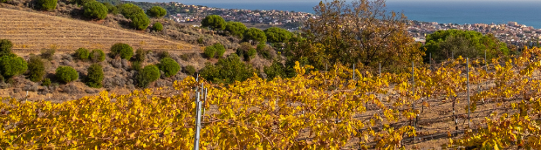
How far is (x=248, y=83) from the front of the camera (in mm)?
9224

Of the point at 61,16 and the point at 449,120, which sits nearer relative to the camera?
the point at 449,120

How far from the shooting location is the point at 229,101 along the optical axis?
781cm

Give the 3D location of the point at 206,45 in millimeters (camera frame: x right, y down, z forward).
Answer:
(-4650, -2443, 41467)

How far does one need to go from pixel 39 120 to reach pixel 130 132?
8.85ft

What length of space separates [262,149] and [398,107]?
563 cm

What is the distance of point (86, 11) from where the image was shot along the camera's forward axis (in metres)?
45.4

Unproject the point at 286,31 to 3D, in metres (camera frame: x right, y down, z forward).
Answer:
(2.11, -4.57, 51.32)

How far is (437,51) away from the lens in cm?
2836

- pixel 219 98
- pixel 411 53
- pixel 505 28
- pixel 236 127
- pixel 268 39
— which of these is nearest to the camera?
pixel 236 127

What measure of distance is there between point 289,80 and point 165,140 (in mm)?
4119

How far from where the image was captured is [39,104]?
30.2 feet

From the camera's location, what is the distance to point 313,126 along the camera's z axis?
17.0 ft

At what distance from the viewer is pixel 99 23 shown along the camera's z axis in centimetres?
4514

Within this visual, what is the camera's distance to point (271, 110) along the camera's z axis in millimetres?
7213

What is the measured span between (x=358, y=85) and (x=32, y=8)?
4385cm

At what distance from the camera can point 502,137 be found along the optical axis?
3873mm

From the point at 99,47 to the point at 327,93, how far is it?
3298 centimetres

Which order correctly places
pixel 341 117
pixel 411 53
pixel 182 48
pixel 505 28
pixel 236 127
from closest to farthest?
pixel 236 127 → pixel 341 117 → pixel 411 53 → pixel 182 48 → pixel 505 28

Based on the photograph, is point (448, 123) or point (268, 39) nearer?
point (448, 123)

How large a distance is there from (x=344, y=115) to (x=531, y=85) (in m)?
3.60

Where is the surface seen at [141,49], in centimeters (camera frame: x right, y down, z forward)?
(-859, -195, 3806)

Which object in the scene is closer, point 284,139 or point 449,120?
point 284,139
